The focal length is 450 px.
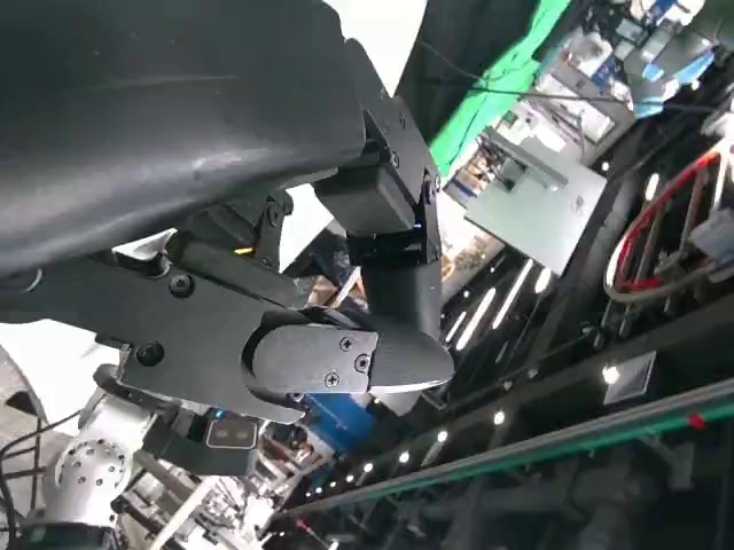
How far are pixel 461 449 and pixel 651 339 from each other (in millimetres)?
2202

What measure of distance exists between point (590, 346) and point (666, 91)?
281.5 cm

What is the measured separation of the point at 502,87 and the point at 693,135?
14.740ft

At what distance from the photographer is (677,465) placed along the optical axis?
2372 millimetres

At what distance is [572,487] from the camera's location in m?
2.80

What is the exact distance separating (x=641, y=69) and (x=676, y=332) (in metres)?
2.12

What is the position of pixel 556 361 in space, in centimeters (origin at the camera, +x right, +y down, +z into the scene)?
(153.6, 71.4, 377.2)

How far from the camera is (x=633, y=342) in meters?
2.89

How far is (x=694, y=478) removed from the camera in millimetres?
2279

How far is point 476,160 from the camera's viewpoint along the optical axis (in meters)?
5.69

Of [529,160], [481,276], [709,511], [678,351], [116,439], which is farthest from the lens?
[481,276]

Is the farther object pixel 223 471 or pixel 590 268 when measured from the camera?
pixel 590 268

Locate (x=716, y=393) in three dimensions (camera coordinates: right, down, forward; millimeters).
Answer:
(1651, 566, 2149)

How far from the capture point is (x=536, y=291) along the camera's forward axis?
15.415 feet

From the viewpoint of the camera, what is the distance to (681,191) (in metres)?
3.82

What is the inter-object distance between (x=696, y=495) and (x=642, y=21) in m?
2.31

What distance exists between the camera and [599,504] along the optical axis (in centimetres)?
259.3

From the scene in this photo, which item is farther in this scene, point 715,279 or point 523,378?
point 523,378

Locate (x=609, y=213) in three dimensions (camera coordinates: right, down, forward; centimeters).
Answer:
(231.8, -62.1, 440.6)

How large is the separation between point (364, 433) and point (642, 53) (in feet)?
17.36

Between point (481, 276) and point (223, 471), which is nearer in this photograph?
point (223, 471)

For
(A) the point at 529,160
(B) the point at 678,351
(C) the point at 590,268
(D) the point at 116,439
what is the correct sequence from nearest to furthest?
(D) the point at 116,439
(A) the point at 529,160
(B) the point at 678,351
(C) the point at 590,268

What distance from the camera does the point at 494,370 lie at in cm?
461.1
